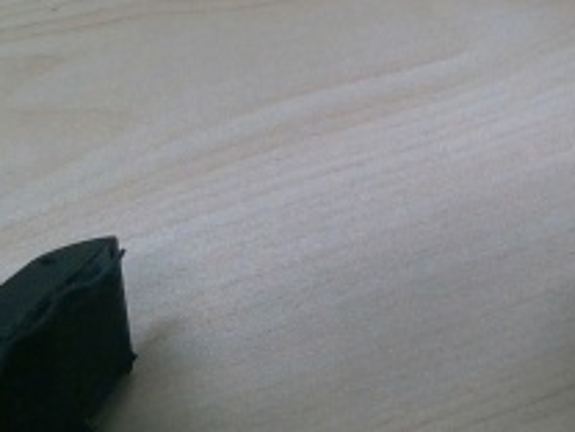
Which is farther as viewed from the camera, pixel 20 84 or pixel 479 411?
pixel 20 84

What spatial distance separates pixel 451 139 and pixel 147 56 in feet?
0.23

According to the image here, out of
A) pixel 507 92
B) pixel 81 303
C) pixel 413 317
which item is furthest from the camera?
pixel 507 92

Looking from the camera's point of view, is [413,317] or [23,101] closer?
[413,317]

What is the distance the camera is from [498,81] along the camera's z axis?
125 millimetres

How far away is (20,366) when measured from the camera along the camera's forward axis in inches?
2.64

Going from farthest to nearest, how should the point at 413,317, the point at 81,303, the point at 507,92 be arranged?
the point at 507,92 > the point at 413,317 > the point at 81,303

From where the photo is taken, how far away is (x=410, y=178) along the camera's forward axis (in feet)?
0.38

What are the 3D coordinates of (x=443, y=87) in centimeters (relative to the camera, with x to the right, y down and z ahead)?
(3.3, -2.7, 12.5)

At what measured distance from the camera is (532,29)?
0.431ft

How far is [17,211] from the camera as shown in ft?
0.39

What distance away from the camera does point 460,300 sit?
10.3 cm

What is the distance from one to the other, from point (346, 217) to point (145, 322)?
4.1 centimetres

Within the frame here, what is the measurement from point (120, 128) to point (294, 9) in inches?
1.89

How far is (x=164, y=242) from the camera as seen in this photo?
11.4 centimetres

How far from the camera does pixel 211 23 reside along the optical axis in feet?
0.46

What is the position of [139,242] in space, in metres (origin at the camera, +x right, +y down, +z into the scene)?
(-0.027, 0.005, 0.114)

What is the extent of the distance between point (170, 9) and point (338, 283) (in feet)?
0.26

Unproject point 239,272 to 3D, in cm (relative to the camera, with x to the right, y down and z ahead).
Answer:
(-0.8, 1.0, 10.9)

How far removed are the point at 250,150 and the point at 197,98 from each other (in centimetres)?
1.8

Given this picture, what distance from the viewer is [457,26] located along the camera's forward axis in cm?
13.4

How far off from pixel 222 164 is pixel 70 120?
0.114 ft

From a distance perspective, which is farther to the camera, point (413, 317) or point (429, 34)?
point (429, 34)
